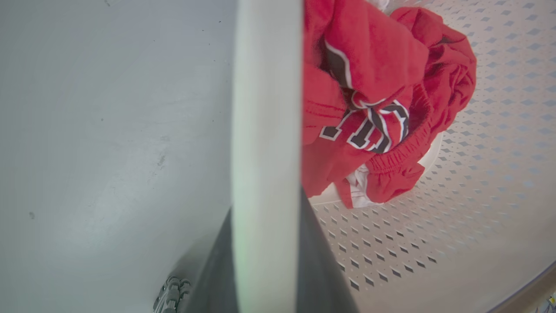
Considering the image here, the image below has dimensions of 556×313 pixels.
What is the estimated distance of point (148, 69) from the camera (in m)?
0.349

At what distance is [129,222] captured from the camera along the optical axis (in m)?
0.381

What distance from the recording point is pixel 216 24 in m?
0.356

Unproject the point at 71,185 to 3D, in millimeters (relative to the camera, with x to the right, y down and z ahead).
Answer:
(-355, 61, 352)

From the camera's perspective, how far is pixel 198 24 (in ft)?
1.156

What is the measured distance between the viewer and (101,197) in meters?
0.363

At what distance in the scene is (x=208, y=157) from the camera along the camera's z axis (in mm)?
391

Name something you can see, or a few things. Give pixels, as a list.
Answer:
- white handle (266, 131)

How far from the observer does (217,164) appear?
397mm

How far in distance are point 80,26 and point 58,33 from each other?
36 millimetres

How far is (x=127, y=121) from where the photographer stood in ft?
1.159

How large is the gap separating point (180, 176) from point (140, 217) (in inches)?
4.12

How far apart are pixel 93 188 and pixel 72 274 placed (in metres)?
0.180

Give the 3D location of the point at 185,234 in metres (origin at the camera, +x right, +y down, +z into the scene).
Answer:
(-0.179, 0.165, 0.411)

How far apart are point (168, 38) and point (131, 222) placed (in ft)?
1.096
